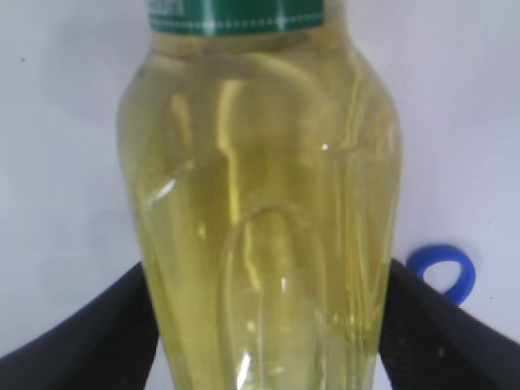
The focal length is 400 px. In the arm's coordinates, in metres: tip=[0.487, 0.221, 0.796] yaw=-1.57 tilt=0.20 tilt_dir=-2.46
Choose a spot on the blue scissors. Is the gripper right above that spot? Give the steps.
Blue scissors: at (431, 255)
Spot straight below the gripper: (256, 222)
Gap right in the image: about 0.071 m
Gap up in the image: about -0.019 m
Image right, in the arm's axes = (cos(yaw), sin(yaw)) = (cos(-1.57), sin(-1.57)) = (0.001, -1.000)
Image up, in the arm's axes = (-sin(yaw), cos(yaw)) = (1.000, 0.001)
Move = gap right * image right + gap up * image up = 0.071 * (0.001, -1.000) + (-0.019) * (1.000, 0.001) = (-0.019, -0.071) m
Goal = tip + move = (0.487, 0.221) + (-0.019, -0.071) = (0.468, 0.150) m
Distance to move = sqrt((-0.019)^2 + (-0.071)^2) = 0.073 m
Lined up (within 0.02 m)? 0.073 >= 0.02, so no
